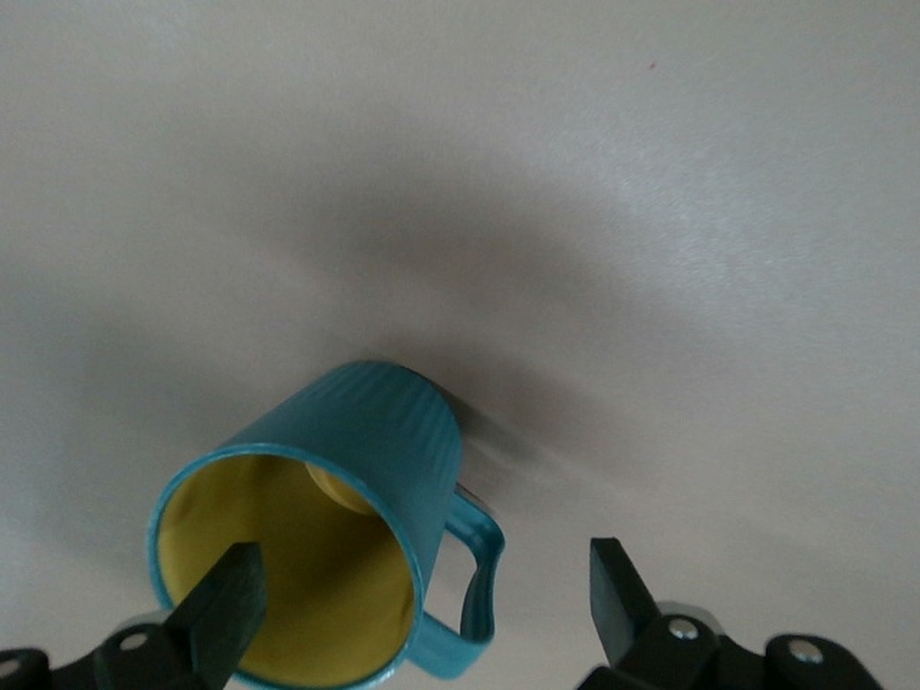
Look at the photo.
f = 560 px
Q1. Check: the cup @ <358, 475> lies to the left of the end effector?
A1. yes

